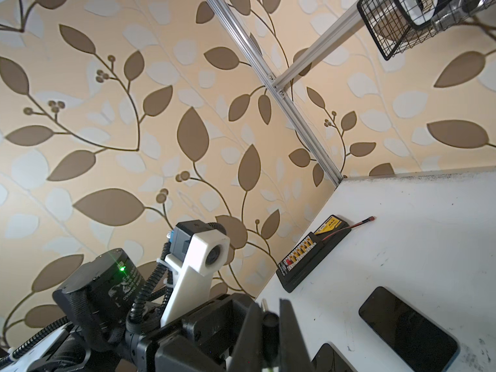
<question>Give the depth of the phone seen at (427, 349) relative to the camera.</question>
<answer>32.7 cm.</answer>
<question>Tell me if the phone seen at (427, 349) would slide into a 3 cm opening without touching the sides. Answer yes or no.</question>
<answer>No.</answer>
